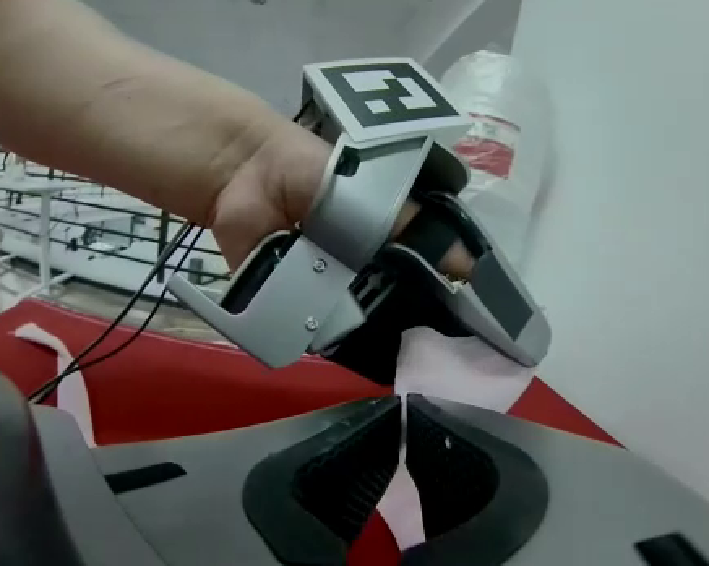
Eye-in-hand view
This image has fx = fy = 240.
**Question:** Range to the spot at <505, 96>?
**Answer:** 11.5 inches

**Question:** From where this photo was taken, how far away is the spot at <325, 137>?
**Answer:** 4.4 inches

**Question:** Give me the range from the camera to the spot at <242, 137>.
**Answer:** 4.4 inches

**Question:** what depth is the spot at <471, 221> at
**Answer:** 4.1 inches

